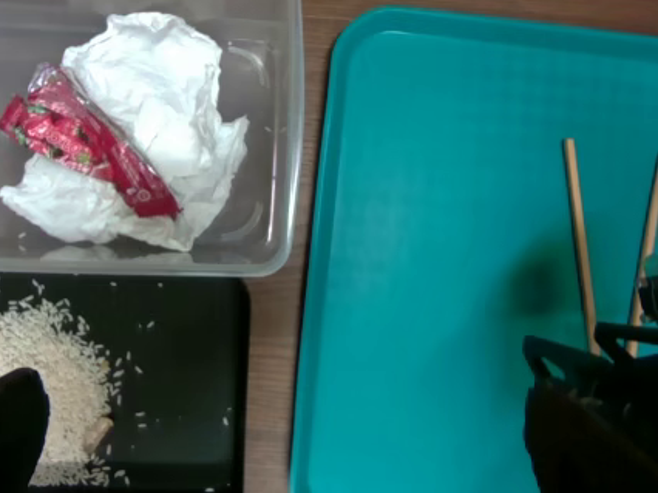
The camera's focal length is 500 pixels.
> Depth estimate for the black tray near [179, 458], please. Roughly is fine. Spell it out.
thirty-eight centimetres
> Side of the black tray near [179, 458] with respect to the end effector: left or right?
left
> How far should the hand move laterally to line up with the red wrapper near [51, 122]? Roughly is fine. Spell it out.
sixteen centimetres to the left
